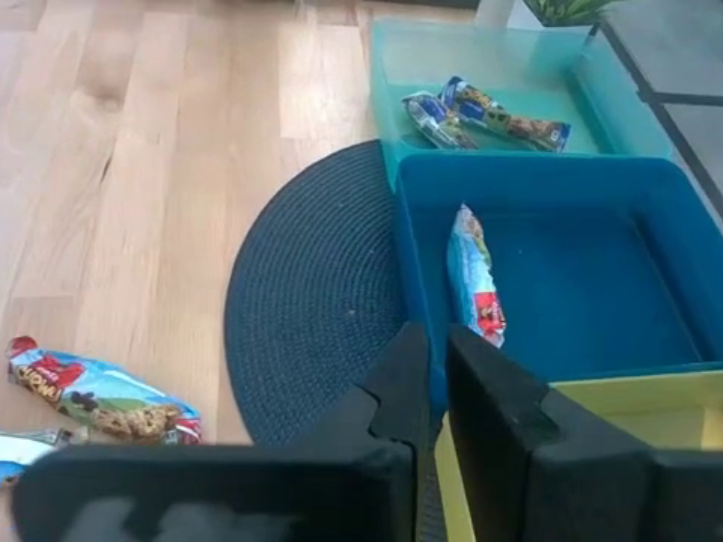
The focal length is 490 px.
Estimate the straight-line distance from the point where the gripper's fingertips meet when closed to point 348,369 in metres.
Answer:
0.253

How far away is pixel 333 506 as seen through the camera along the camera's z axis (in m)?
0.034

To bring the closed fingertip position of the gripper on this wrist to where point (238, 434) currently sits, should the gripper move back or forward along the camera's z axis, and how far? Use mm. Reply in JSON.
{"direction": "forward", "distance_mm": 213}

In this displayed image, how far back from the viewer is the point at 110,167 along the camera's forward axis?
42.6cm

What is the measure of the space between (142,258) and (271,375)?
14.0 cm

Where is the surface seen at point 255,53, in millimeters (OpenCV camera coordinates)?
(-116, -240, 538)

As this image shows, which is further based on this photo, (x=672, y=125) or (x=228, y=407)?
(x=672, y=125)

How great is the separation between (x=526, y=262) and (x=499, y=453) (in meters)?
0.383

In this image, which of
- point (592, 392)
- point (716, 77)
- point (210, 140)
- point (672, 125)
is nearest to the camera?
point (592, 392)

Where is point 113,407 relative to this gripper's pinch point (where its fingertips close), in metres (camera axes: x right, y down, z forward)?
(-0.164, 0.064, 0.189)

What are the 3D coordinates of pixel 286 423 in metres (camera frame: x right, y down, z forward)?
(-0.050, 0.102, 0.328)

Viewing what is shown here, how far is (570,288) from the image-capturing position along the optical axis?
0.419 meters

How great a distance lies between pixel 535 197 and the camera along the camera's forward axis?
1.445 feet

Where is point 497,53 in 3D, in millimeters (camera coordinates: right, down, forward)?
(154, -245, 535)

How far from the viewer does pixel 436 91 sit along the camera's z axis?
0.542 metres

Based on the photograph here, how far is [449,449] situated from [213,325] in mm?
188

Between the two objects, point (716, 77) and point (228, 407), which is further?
point (716, 77)

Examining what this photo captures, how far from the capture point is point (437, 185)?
411 mm

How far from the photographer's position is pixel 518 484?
6.2 centimetres

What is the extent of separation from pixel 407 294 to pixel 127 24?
0.439 meters

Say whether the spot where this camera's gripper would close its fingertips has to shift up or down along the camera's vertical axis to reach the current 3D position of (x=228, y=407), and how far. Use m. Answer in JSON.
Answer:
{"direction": "down", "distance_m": 0.074}

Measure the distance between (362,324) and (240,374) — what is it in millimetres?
96

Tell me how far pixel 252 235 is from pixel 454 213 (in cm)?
18.0

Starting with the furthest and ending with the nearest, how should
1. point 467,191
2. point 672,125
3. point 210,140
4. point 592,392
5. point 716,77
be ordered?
point 716,77, point 672,125, point 210,140, point 467,191, point 592,392

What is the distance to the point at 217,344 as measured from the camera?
0.353 metres

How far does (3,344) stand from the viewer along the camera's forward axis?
334 mm
